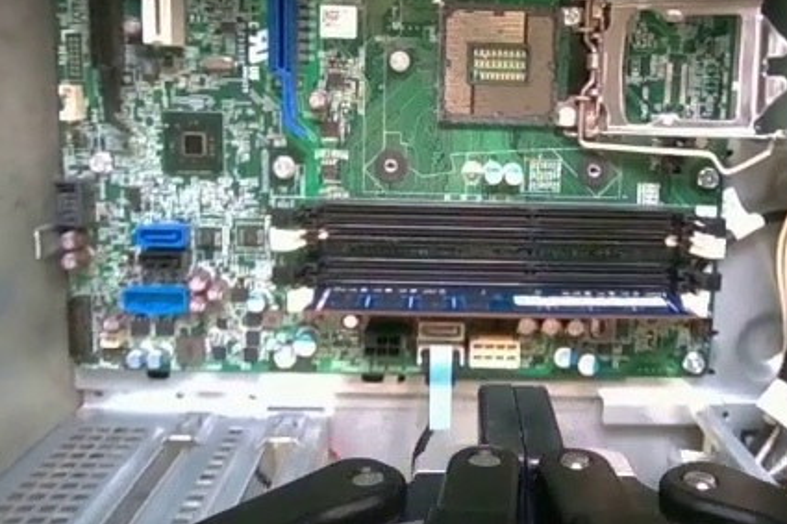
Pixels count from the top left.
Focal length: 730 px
Please say whether the processor socket is too wide for gripper fingers that open to 9 cm. -> No
Direction in the image for moving the ram to the processor socket? Answer up or down. -> up
